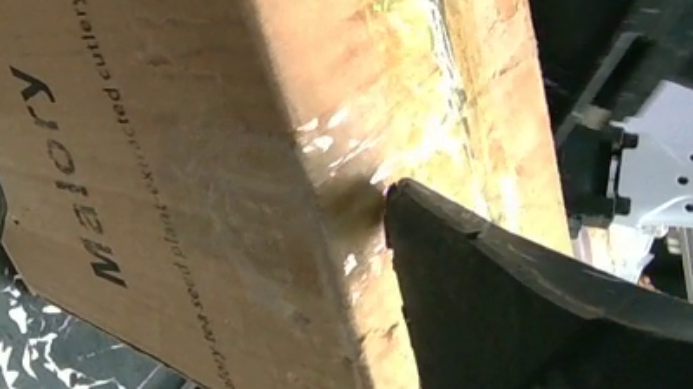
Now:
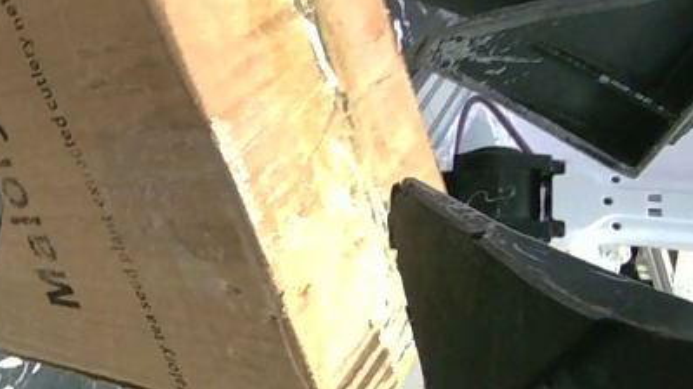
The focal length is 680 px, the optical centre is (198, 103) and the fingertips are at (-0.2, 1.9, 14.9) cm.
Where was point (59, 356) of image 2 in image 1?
[103, 323]
